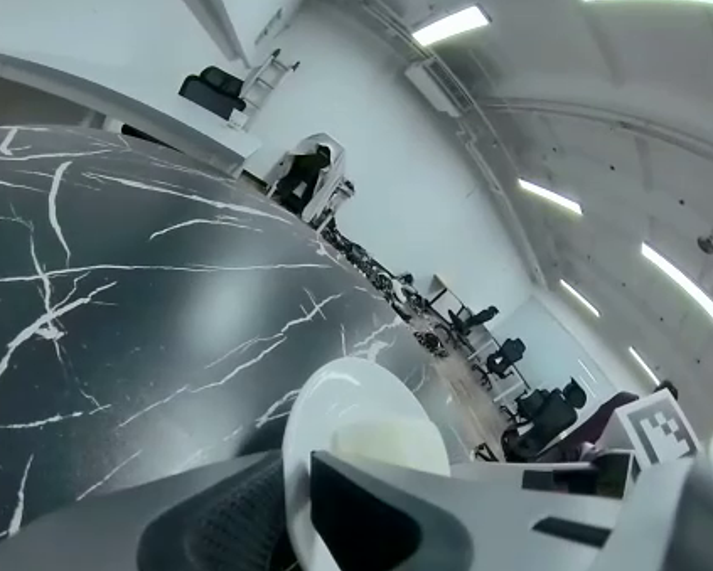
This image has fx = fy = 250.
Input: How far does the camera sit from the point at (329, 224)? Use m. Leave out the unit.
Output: 3.97
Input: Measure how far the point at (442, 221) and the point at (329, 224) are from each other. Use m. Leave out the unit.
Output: 2.25
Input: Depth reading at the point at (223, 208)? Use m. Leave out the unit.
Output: 0.34
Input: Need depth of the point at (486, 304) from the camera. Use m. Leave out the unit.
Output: 6.21
